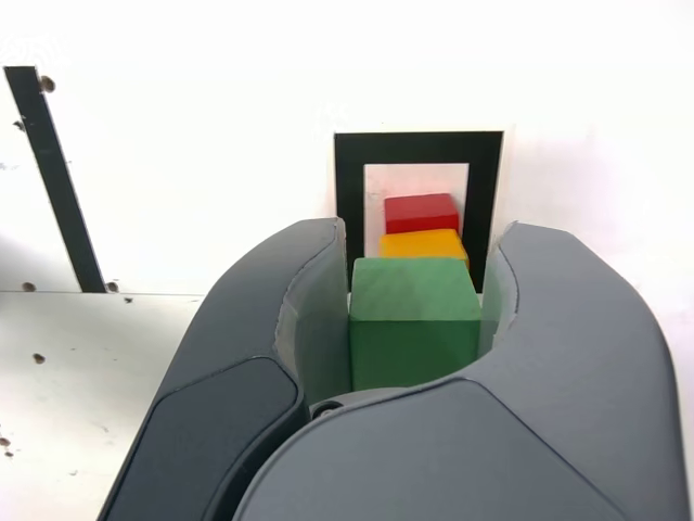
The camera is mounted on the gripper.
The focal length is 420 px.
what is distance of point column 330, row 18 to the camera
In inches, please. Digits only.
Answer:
8.7
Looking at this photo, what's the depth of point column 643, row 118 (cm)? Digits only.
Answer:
23.2
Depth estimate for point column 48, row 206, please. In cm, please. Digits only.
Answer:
27.9
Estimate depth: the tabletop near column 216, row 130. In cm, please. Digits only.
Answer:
25.0
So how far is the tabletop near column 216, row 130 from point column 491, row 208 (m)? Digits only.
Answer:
0.173
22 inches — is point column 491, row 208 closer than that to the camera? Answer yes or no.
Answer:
Yes.
